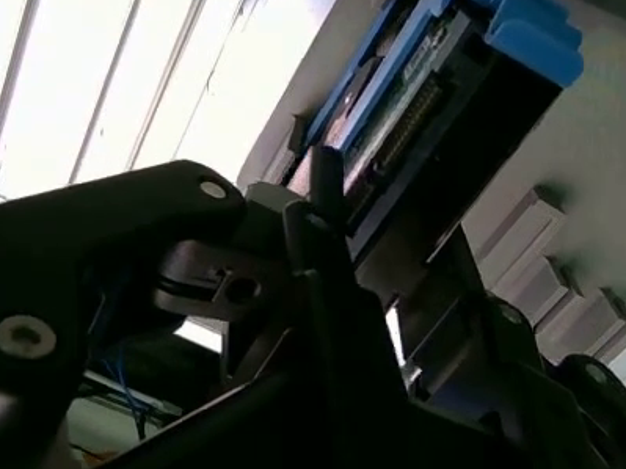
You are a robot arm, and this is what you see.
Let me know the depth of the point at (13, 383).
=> 0.064 meters
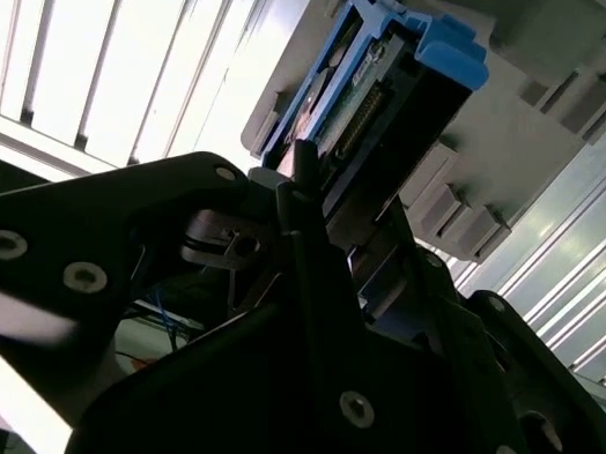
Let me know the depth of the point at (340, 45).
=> 0.206 meters
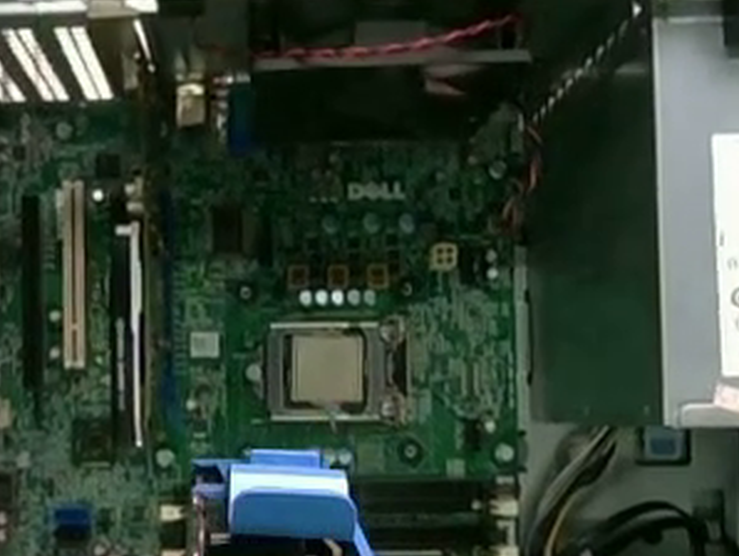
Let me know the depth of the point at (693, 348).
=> 0.331 meters
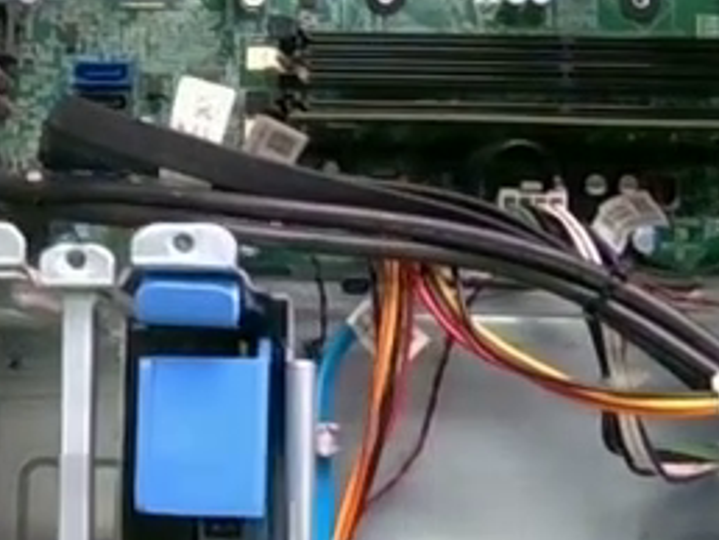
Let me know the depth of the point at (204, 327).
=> 0.185 meters
